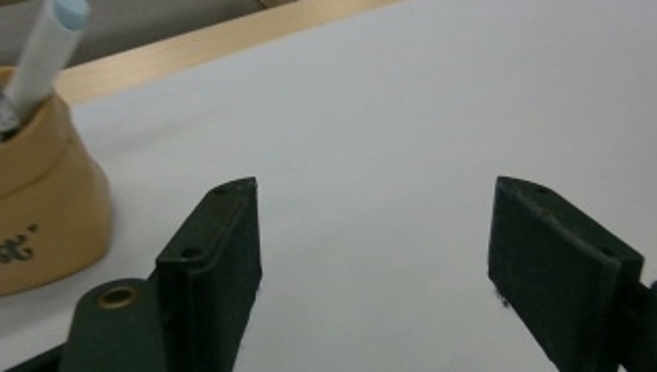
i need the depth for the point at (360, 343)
The point at (360, 343) sits about 7.2 inches away.
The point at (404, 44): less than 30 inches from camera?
Yes.
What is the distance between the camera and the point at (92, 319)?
2.5 inches or so.
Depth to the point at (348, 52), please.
Close to 13.5 inches.
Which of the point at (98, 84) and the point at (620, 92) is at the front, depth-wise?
It's the point at (620, 92).
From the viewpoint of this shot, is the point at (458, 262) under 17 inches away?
Yes.
